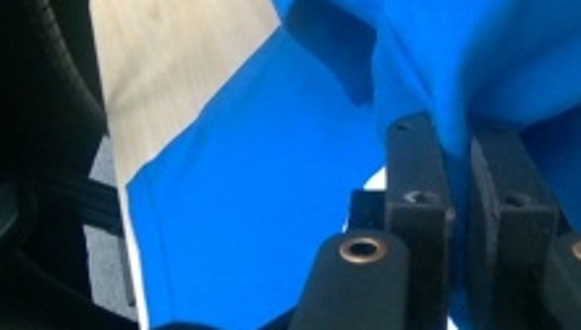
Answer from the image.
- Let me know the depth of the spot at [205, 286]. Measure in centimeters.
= 28.7
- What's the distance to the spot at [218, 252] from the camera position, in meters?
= 0.288
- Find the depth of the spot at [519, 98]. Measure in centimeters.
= 10.7
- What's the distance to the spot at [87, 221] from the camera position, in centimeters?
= 145.0
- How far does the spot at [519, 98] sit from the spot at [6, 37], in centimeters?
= 126.7
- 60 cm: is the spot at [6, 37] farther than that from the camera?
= Yes.
